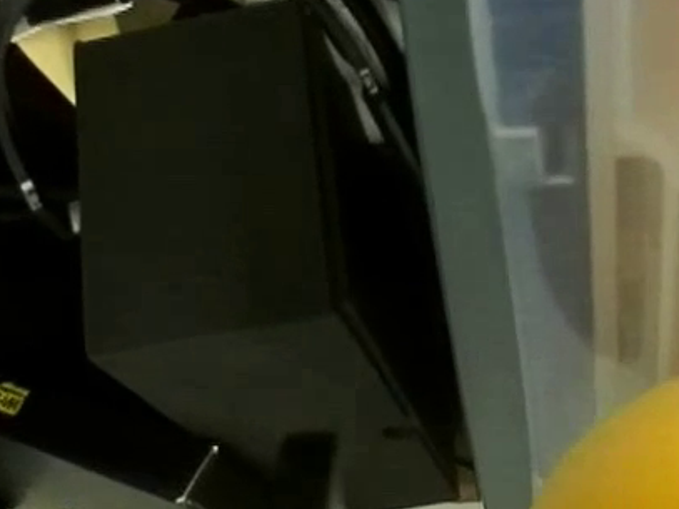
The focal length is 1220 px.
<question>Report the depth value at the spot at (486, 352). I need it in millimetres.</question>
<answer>203 millimetres</answer>
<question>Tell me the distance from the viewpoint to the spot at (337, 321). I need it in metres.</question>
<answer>0.262 metres</answer>
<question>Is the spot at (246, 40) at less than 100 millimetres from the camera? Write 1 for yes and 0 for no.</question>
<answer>0</answer>
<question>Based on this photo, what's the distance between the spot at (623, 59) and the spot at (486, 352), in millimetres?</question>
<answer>76 millimetres</answer>
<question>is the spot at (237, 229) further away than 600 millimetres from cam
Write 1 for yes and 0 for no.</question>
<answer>0</answer>
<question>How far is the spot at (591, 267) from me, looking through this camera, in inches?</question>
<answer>6.6 inches</answer>
